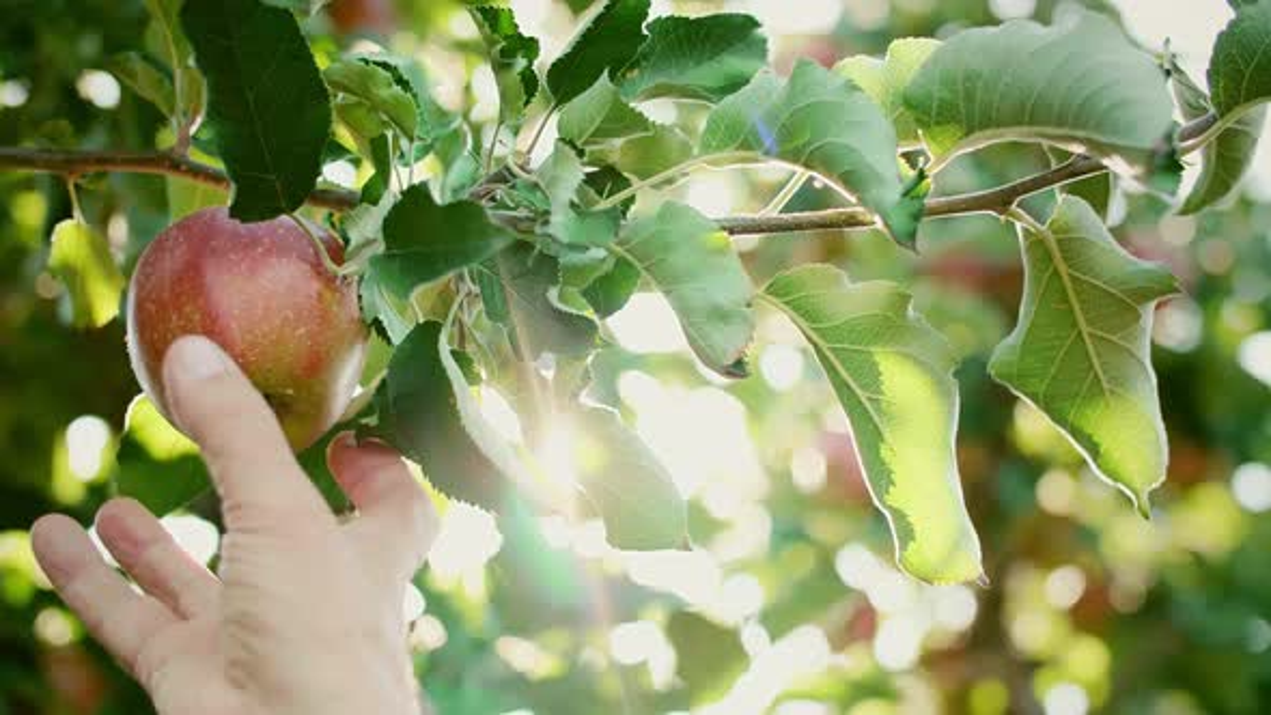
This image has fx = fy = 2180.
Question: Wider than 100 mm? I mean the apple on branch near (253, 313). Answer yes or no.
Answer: No.

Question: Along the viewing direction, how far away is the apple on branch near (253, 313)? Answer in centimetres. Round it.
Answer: Close to 67 cm.

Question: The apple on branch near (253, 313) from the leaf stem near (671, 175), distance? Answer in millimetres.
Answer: 134 mm

